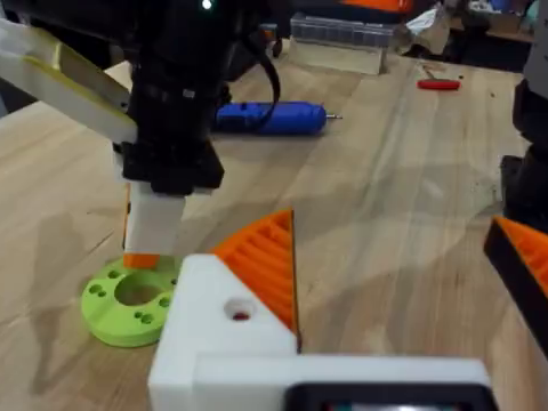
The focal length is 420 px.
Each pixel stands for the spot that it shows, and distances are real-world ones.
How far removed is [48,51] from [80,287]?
0.660 ft

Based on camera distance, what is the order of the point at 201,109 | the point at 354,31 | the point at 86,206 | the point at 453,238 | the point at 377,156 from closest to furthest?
the point at 201,109 → the point at 453,238 → the point at 86,206 → the point at 377,156 → the point at 354,31

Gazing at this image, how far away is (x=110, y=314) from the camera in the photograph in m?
0.328

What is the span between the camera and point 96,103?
0.882 feet

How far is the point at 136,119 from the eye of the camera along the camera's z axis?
288 millimetres

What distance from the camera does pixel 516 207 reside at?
452 mm

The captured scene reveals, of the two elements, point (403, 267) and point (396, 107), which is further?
point (396, 107)

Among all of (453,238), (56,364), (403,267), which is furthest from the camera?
(453,238)

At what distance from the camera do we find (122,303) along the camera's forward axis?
35.1 centimetres

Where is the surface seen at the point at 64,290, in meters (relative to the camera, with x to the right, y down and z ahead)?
(-0.183, 0.075, 0.372)

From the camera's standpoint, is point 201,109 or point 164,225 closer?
point 201,109

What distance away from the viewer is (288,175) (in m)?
0.525

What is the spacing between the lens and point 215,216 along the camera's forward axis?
456mm

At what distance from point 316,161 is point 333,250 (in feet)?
0.564

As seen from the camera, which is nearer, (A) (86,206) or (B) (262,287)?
(B) (262,287)

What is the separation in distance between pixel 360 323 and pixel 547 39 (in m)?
0.292

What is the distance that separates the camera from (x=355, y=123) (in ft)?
2.117

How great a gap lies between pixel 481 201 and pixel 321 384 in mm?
457

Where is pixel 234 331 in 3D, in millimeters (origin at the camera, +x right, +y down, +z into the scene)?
(-12, 37, 123)

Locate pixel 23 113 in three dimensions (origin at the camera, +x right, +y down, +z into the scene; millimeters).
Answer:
(-381, -140, 653)

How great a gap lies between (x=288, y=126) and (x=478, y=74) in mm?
495

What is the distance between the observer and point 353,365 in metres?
0.101

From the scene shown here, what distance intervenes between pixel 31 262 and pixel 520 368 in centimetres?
43.3
